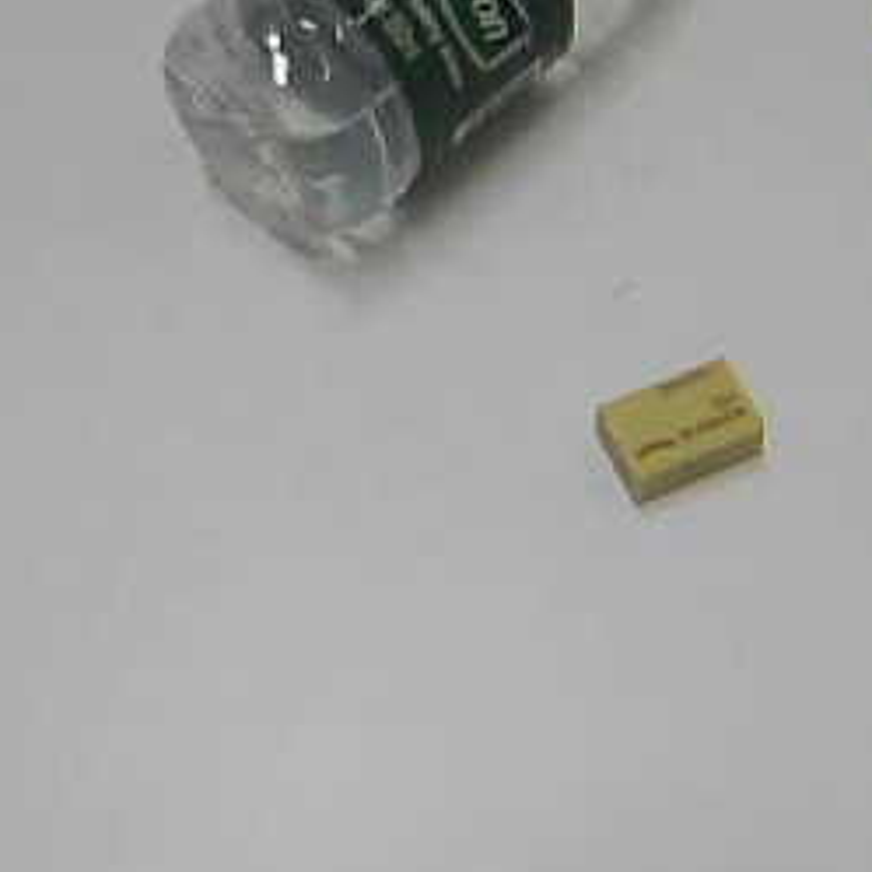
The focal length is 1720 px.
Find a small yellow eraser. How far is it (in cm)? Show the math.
Position in the image: (691, 425)
Edges: (615, 457), (751, 400)
Size in pixels = sqrt((751 - 615)^2 + (457 - 400)^2) = 147 px
Real size ≈ 3.3 cm
Distance from the camera = focal length * real size / size in pixels = 1720 * 3.3 / 147 = 38.6 cm
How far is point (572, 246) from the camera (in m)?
0.409
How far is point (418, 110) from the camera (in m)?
0.376
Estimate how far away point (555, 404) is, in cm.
38.9
